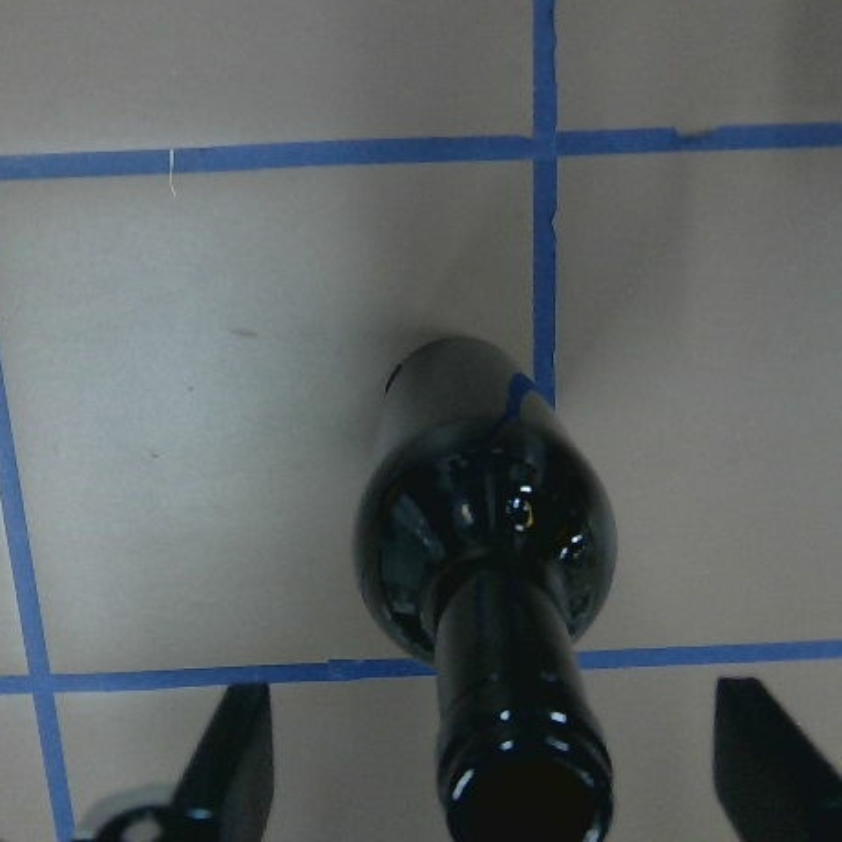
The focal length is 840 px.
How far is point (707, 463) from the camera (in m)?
0.381
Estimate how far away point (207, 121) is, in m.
0.341
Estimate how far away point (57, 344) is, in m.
0.363
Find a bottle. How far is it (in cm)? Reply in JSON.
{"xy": [484, 539], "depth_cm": 20.1}
